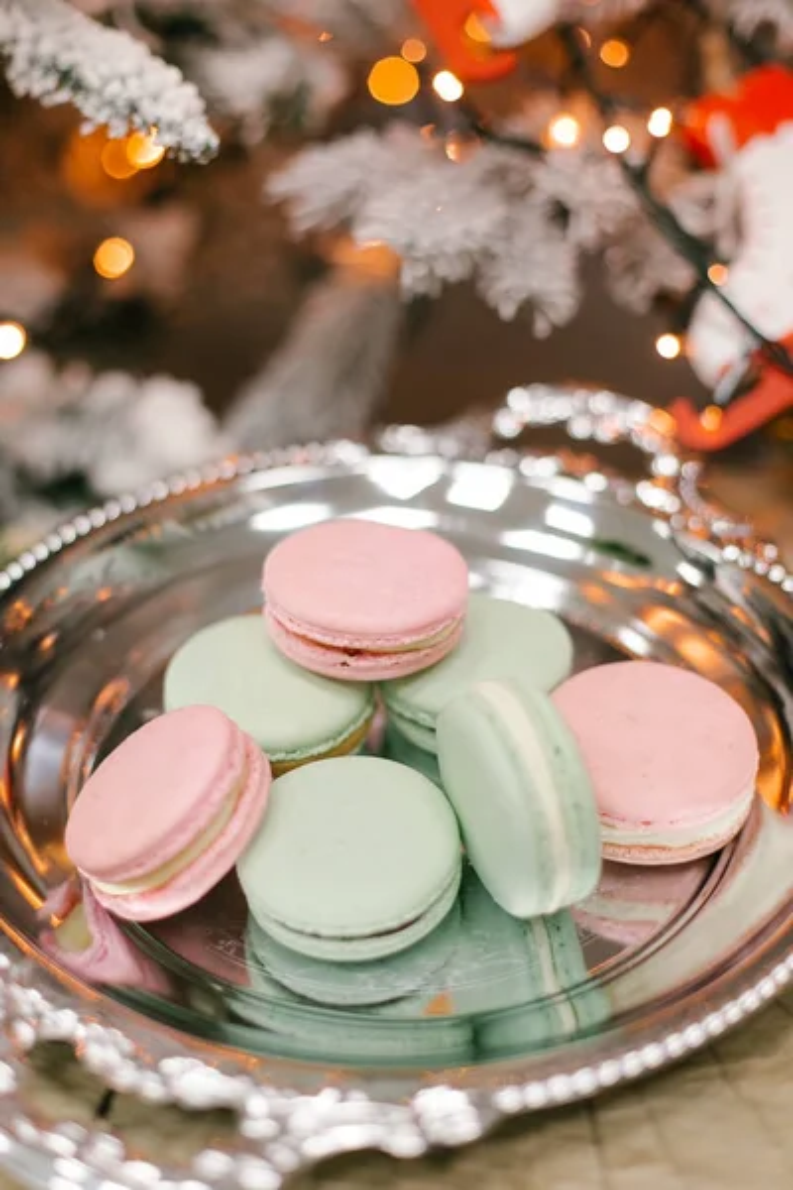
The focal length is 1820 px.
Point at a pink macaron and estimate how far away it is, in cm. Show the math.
Location: (169, 814)
Endpoints: (98, 899), (238, 728)
Size in the image = sqrt((238 - 98)**2 + (899 - 728)**2) = 221 px
Physical size ~ 4.3 cm
Depth = focal length * physical size / size in the image = 1820 * 4.3 / 221 = 35.4 cm
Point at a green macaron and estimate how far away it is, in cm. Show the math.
Location: (520, 798)
Endpoints: (480, 683), (558, 909)
Size in the image = sqrt((558 - 480)**2 + (909 - 683)**2) = 239 px
Physical size ~ 4.6 cm
Depth = focal length * physical size / size in the image = 1820 * 4.6 / 239 = 35.0 cm
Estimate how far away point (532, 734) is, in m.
0.348
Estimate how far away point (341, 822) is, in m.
0.358
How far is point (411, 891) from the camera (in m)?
0.346
